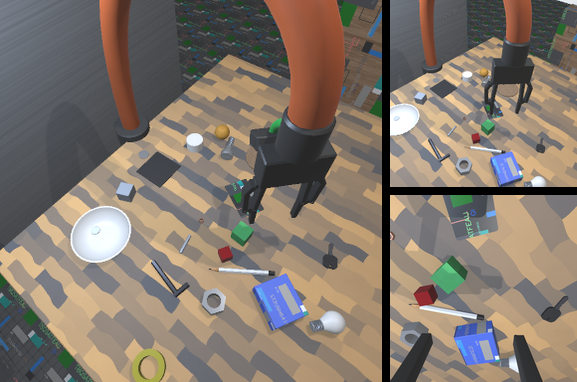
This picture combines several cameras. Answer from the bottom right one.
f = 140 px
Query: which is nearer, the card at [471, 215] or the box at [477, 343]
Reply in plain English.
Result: Weighing the card at [471, 215] against the box at [477, 343] for camera distance, the nearer is the card.
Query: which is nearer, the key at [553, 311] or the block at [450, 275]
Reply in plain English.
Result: Weighing the key at [553, 311] against the block at [450, 275] for camera distance, the nearer is the block.
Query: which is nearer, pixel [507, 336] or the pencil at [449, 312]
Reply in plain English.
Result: Weighing pixel [507, 336] against the pencil at [449, 312] for camera distance, the nearer is the pencil at [449, 312].
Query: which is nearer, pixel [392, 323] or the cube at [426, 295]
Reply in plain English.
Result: Weighing pixel [392, 323] against the cube at [426, 295] for camera distance, the nearer is the cube at [426, 295].
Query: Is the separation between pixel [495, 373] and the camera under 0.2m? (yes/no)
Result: no
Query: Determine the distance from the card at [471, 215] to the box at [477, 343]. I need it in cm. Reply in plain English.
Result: The segment joining the card at [471, 215] and the box at [477, 343] has a length of 18.6cm.
